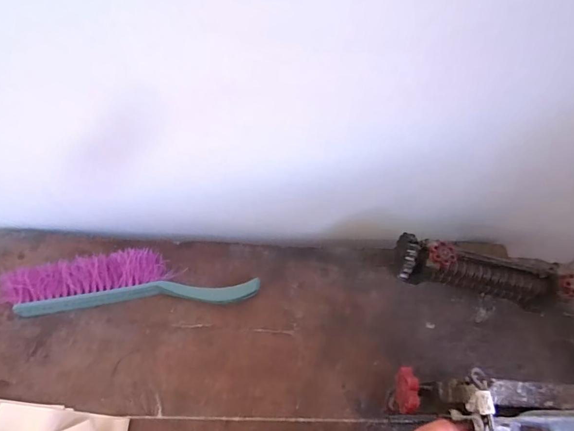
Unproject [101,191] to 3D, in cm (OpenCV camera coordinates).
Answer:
(-99.1, -12.5, 195.7)

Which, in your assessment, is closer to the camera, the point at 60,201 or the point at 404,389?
the point at 404,389

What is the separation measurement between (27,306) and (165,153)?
1.580 metres

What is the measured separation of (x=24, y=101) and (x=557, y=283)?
73.67 inches

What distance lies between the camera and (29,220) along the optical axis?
1.740 meters

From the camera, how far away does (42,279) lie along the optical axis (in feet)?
1.686

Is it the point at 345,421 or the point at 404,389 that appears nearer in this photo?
the point at 404,389

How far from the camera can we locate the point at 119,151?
74.68 inches

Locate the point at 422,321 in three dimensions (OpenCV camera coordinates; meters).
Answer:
(0.204, 0.160, 0.577)

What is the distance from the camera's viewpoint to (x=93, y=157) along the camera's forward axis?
72.43 inches

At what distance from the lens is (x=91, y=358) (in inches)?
19.55

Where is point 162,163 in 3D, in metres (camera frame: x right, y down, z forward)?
(-0.660, -0.276, 1.955)

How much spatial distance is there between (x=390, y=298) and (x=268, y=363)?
21.4 cm

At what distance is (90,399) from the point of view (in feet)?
1.540

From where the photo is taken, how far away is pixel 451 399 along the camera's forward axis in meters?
0.295

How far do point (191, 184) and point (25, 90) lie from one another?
839mm

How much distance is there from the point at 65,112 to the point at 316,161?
1.173 metres

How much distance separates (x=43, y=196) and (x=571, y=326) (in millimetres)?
2014

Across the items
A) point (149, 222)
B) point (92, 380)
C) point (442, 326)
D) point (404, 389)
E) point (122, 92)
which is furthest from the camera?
point (149, 222)

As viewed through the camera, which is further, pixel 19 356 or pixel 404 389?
pixel 19 356

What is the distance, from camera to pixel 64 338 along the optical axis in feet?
1.666

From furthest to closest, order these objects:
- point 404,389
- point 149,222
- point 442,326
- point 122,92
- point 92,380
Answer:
point 149,222, point 122,92, point 442,326, point 92,380, point 404,389

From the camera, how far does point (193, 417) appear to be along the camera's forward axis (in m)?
0.475
